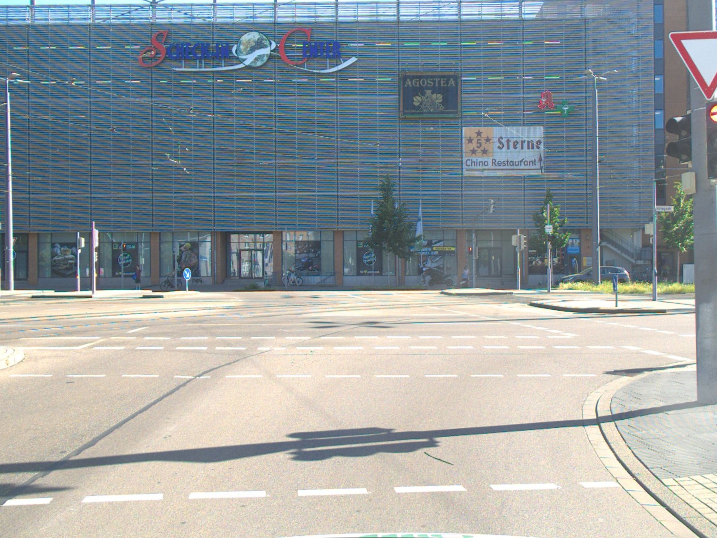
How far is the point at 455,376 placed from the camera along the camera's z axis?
33.0ft

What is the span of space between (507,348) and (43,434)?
8.57m

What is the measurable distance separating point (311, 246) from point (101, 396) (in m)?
55.2

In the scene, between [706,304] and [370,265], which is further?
[370,265]

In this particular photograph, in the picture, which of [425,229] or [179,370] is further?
[425,229]

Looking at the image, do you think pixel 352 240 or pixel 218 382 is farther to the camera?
pixel 352 240

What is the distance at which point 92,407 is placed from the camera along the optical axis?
305 inches

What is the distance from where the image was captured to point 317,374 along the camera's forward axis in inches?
399

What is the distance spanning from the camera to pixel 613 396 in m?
8.74

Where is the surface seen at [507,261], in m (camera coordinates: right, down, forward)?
(13.38, -0.66, 64.79)

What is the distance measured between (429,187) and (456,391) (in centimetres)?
5410

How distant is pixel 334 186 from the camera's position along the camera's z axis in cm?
6260

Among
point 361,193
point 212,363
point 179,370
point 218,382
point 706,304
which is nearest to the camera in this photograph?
point 218,382

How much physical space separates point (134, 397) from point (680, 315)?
55.7 feet

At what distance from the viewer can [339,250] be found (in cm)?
6323

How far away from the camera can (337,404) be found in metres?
8.05

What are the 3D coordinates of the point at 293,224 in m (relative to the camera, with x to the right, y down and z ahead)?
(-5.62, -3.63, 62.80)

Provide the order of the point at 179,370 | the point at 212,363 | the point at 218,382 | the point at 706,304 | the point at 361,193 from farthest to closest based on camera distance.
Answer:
the point at 361,193 > the point at 706,304 > the point at 212,363 > the point at 179,370 > the point at 218,382

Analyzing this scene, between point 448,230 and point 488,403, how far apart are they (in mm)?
55130

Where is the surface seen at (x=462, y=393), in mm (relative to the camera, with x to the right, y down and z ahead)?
(1271, 1450, 8789)

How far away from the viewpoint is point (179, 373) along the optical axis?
10076mm

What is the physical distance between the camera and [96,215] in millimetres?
63557

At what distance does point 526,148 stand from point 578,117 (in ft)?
16.8
